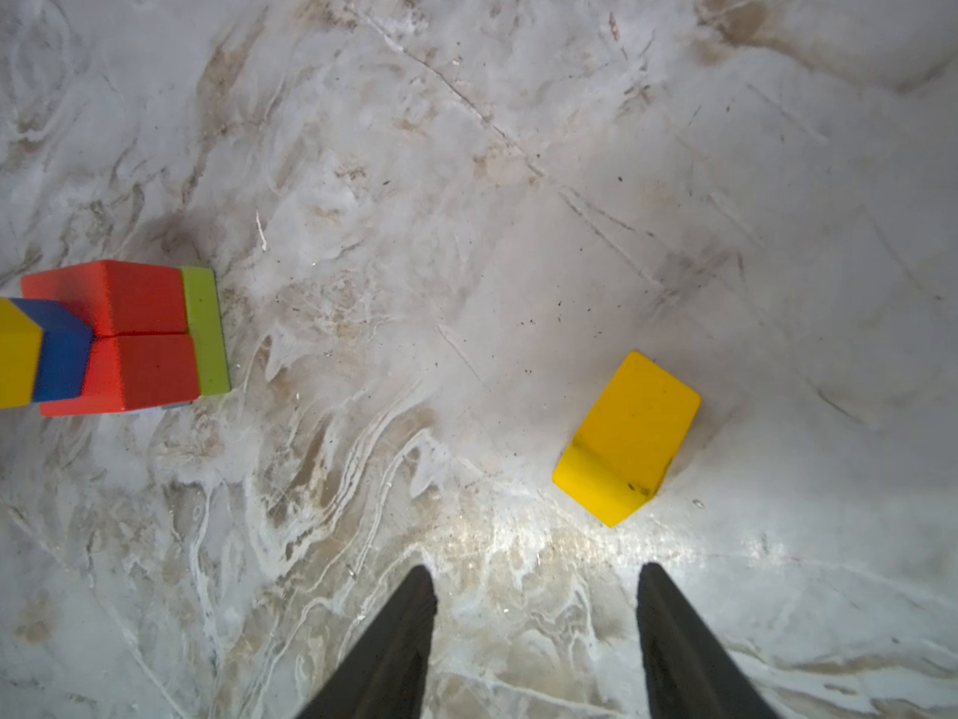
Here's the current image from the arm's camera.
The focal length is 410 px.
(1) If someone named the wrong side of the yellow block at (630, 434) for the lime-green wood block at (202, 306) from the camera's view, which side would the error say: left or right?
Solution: right
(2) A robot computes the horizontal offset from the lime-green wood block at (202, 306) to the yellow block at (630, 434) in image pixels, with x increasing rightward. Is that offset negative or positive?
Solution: positive
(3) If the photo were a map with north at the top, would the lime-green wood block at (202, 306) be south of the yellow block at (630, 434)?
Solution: no
